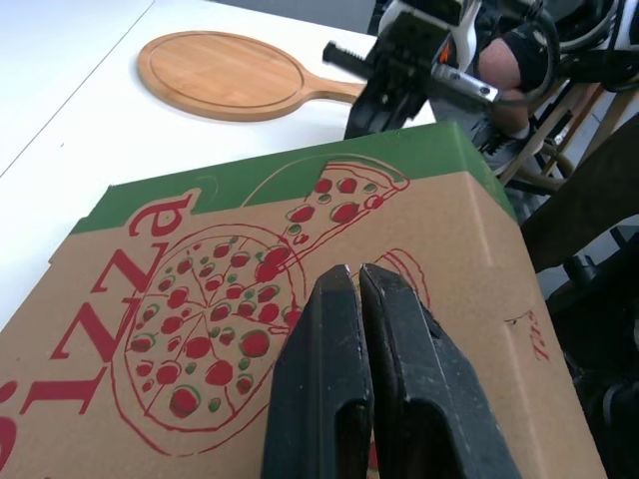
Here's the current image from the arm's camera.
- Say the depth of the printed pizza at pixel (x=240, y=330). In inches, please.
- 5.2 inches.
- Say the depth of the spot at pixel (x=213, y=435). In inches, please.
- 4.4 inches.
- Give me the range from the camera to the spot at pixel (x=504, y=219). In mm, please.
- 144 millimetres.
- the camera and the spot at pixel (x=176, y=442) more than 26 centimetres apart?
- No.
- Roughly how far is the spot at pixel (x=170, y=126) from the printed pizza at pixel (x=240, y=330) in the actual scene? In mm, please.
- 299 millimetres.
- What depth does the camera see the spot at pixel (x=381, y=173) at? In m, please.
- 0.157 metres.
